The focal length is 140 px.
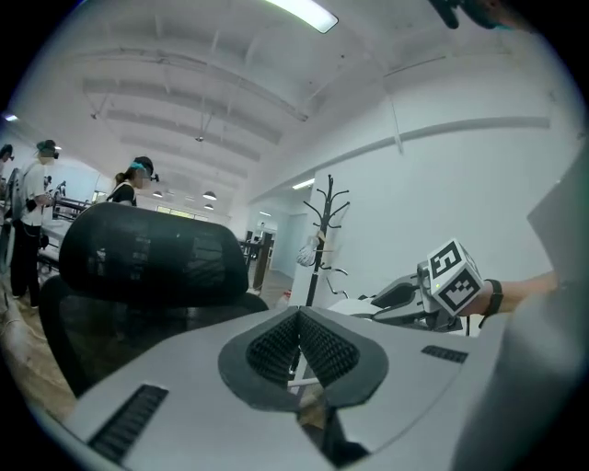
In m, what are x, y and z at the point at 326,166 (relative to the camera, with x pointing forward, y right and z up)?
(1.515, 0.341, 0.827)

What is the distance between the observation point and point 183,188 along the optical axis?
420.2cm

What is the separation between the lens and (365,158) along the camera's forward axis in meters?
1.094

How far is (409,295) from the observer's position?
0.212m

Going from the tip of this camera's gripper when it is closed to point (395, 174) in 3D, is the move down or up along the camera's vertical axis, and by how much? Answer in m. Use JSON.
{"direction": "up", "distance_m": 0.528}

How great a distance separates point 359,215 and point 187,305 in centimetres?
116.4

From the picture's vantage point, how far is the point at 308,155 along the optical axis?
177.0 cm

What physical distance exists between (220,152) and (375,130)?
4.325 m

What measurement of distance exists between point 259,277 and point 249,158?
3429 millimetres

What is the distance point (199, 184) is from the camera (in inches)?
175.80

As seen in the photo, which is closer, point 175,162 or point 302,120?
point 302,120

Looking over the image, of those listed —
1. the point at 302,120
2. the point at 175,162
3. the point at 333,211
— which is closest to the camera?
the point at 333,211

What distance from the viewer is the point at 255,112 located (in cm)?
224.4

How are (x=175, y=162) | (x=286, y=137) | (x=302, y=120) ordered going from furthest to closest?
(x=175, y=162) → (x=286, y=137) → (x=302, y=120)

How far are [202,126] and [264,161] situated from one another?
1.862 metres

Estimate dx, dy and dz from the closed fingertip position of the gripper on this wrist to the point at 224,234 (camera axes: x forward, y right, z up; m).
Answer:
(0.156, -0.158, 0.060)

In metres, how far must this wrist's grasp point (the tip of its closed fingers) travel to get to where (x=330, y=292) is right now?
1.152

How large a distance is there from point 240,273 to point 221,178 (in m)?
5.713

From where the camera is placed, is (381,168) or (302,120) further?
(302,120)

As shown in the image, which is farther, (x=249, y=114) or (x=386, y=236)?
(x=249, y=114)

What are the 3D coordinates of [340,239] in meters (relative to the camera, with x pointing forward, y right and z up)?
(1.180, 0.382, -0.022)

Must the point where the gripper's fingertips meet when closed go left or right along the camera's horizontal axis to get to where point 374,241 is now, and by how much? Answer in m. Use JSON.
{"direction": "right", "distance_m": 0.552}

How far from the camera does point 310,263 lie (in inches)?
38.41

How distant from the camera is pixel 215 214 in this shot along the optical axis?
4.974m

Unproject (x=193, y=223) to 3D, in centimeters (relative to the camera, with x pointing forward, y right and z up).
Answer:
(25.2, -21.7, 2.9)

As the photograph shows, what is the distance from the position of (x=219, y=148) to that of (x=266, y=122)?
182.4 centimetres

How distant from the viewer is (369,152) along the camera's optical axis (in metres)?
1.071
